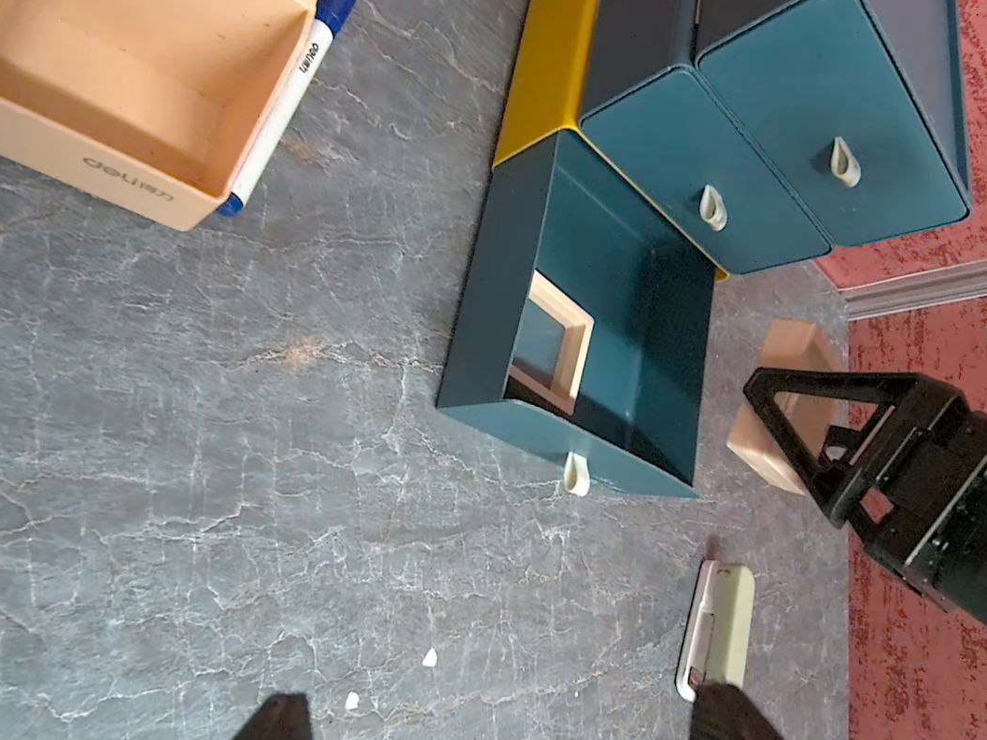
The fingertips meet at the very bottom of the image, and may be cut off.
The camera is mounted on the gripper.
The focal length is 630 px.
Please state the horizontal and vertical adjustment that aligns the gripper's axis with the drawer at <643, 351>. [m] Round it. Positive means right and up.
(0.11, -0.13)
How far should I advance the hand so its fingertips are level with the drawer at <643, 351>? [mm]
393
